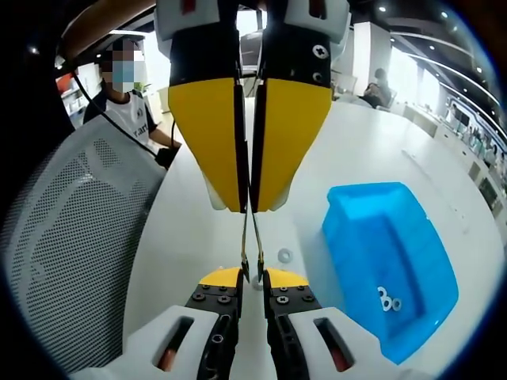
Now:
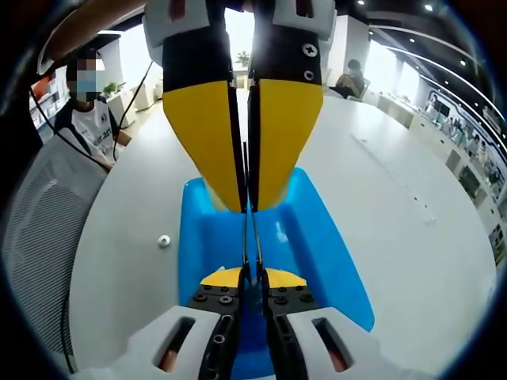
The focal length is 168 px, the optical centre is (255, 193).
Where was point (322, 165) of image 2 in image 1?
[394, 178]
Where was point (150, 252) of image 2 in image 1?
hidden
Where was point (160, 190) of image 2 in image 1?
hidden
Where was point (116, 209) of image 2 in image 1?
[196, 215]
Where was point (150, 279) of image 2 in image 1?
hidden
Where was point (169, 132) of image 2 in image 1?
hidden
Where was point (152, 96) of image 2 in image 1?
hidden
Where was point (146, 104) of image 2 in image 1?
hidden
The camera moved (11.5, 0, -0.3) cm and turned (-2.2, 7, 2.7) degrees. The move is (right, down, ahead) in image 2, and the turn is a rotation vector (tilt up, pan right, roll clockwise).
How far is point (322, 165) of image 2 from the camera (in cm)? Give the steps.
Same point in image 1: (394, 178)
Lens distortion: too large to triangulate
Depth ≈ 26.6 cm
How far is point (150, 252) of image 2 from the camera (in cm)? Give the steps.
Same point in image 1: hidden, so can't triangulate
Depth ≈ 15.0 cm
